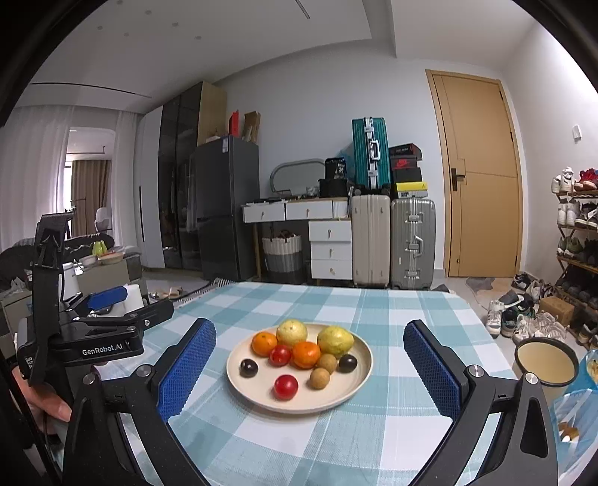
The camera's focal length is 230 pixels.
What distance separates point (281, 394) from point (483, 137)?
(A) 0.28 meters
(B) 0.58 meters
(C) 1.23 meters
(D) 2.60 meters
D
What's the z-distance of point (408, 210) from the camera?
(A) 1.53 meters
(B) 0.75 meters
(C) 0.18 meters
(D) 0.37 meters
A
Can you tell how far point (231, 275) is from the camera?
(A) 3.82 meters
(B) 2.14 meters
B
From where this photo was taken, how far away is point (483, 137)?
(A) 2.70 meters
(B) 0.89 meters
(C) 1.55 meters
C
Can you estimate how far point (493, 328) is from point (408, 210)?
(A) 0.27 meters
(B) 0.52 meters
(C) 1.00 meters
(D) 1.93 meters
C
